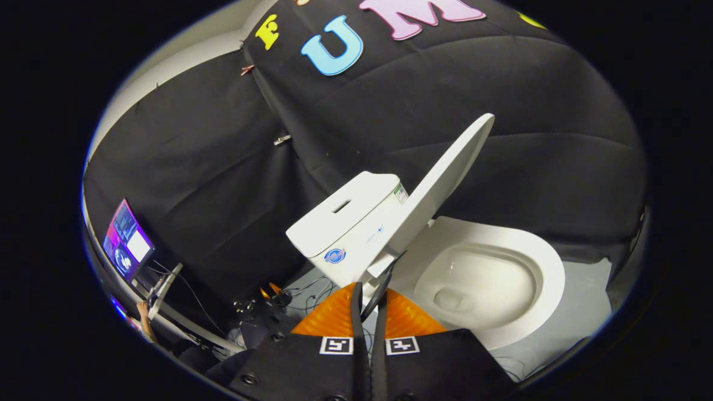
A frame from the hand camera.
(1) Give me the range from the camera to the surface at [302, 275].
A. 100.7 inches
B. 52.7 inches
Solution: B
(2) Looking at this photo, what's the depth of the tank @ [347, 219]?
A. 27.2 inches
B. 19.0 inches
Solution: B
(3) Estimate the true distance between the tank @ [347, 219] and the surface at [388, 115].
A. 32.1 inches
B. 20.1 inches
Solution: B
(4) What is the true 3D distance from the surface at [443, 144] to the surface at [337, 204]?
A. 30.4 inches
B. 17.3 inches
Solution: B
